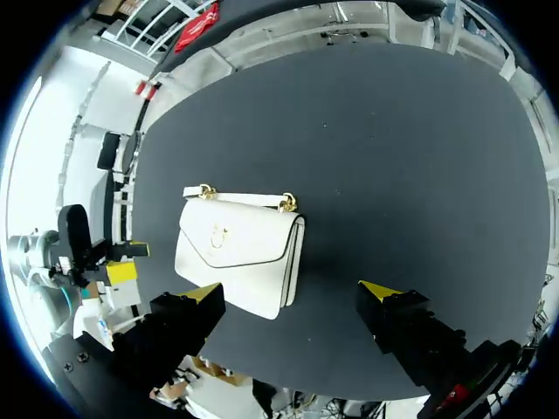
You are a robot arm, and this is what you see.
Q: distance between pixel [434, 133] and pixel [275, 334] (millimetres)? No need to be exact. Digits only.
399
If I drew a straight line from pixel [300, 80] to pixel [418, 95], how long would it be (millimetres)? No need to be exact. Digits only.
207
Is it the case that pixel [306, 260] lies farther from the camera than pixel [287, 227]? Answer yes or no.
Yes
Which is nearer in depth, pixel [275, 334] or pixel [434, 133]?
pixel [434, 133]
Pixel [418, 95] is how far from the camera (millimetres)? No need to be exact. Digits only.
193
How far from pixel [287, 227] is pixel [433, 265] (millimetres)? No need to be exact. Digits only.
200
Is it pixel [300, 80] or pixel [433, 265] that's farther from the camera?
pixel [300, 80]
